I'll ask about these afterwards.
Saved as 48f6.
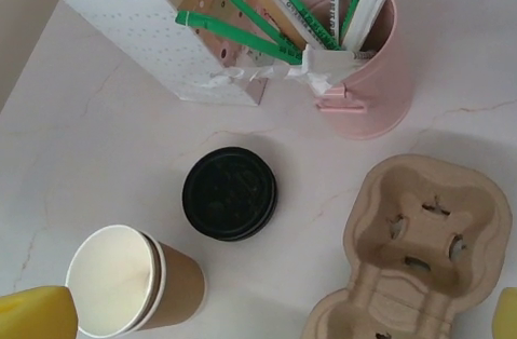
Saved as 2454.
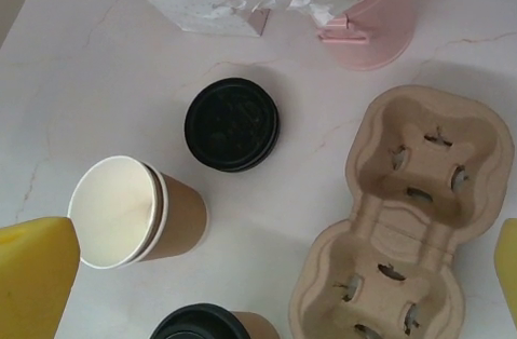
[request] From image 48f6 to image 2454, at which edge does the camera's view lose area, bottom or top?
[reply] top
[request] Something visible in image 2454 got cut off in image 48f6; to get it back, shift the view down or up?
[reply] down
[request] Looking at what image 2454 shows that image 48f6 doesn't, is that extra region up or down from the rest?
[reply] down
